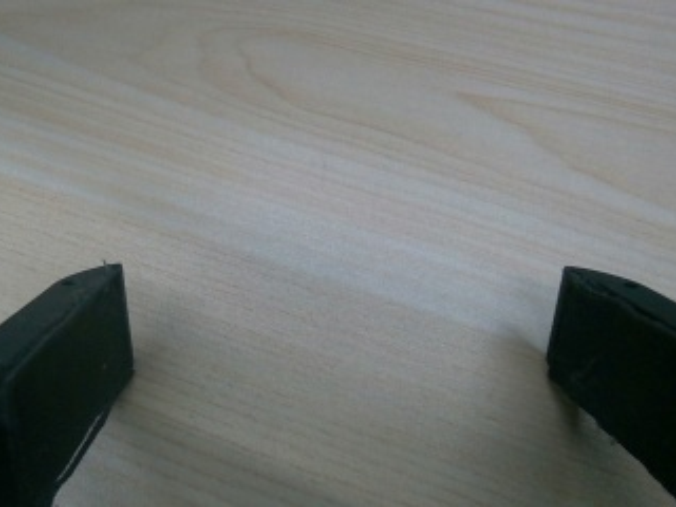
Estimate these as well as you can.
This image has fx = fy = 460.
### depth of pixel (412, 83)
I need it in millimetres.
140

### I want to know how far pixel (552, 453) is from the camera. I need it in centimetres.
9.4

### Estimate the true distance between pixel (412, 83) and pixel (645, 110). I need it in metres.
0.067

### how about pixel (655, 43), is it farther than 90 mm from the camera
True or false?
true

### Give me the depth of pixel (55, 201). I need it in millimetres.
112

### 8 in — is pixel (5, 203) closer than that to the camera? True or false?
true

